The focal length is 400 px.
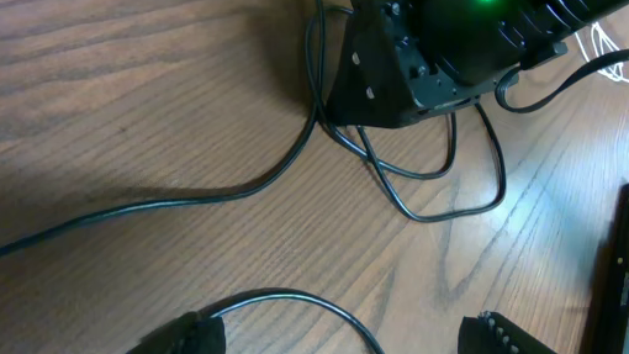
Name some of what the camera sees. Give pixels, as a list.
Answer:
- thin whitish cord [616,78]

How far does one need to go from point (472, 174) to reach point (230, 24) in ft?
0.746

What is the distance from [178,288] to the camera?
0.196 metres

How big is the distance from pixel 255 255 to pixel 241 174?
0.156 feet

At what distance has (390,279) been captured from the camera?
0.258m

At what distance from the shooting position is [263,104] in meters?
0.259

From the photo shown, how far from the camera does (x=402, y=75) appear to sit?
185mm

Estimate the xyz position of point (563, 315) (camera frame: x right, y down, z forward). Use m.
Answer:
(0.222, 0.123, 0.336)

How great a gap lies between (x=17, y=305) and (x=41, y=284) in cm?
1.0

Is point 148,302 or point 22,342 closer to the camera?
point 22,342

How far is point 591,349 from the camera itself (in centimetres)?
33.9

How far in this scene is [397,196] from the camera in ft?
0.923

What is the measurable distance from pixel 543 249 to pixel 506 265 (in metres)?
0.063

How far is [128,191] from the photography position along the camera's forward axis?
201 millimetres

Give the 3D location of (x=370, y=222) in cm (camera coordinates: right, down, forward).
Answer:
(3.8, 3.1, 26.7)

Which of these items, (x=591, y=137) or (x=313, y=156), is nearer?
(x=313, y=156)

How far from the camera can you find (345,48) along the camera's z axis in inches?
9.06

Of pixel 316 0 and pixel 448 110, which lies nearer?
pixel 448 110
